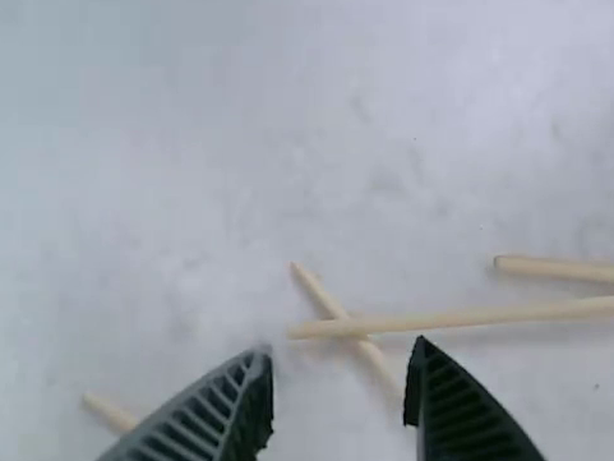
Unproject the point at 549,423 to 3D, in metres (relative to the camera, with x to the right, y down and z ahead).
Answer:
(0.067, 0.053, 0.159)

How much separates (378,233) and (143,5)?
161 millimetres

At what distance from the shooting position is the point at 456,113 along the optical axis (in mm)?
206

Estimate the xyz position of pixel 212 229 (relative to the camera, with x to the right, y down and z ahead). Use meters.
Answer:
(-0.034, 0.000, 0.210)

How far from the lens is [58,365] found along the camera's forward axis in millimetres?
202

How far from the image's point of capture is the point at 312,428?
0.174m

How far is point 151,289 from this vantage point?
205mm

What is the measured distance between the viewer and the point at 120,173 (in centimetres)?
23.0

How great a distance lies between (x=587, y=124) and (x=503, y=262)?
2.21 inches

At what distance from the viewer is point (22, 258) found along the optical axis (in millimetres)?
224

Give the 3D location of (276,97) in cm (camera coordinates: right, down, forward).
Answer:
(-1.2, -5.2, 22.7)

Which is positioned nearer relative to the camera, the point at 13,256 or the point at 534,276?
the point at 534,276

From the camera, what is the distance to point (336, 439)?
6.72 inches

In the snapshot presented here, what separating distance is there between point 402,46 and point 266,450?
0.154 metres

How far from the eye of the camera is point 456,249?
0.609ft

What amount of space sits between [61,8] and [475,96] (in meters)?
0.202

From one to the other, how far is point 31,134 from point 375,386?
0.597 ft

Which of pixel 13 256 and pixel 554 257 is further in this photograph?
pixel 13 256

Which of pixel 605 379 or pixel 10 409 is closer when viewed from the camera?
pixel 605 379

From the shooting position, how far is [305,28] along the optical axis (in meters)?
0.238

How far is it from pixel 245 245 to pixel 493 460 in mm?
128
